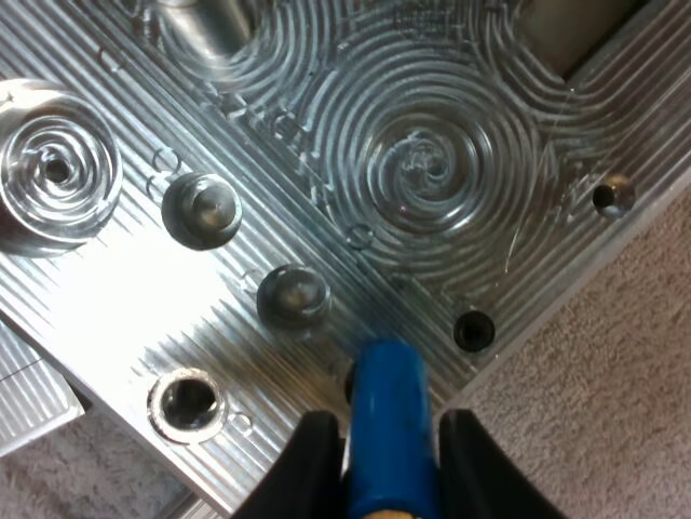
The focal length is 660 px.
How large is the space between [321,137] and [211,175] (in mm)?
28

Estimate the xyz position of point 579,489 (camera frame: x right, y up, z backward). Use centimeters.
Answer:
(8.1, -7.8, -23.7)

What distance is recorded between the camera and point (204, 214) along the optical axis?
15.7 centimetres

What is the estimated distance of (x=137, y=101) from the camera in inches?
6.00

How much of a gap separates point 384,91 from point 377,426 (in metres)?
0.081

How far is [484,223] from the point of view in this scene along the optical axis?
16.2 centimetres

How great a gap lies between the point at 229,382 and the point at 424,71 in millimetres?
89

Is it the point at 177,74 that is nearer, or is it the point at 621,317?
the point at 177,74

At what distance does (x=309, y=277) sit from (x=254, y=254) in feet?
0.047

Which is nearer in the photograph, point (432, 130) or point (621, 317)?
point (432, 130)

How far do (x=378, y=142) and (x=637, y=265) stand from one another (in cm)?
11.8

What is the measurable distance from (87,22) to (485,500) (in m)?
0.133

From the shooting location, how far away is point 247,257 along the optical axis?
15.9 centimetres

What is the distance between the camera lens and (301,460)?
90 mm

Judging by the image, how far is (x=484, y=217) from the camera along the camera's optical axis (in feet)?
0.531

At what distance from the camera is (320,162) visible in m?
0.157

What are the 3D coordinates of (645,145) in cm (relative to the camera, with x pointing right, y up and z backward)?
(7.2, 3.1, -16.3)

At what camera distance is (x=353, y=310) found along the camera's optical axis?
0.533ft

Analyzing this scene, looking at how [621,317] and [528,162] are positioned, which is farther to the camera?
[621,317]

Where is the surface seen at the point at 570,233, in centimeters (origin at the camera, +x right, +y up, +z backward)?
(5.4, 0.9, -16.4)

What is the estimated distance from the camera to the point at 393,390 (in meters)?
0.128
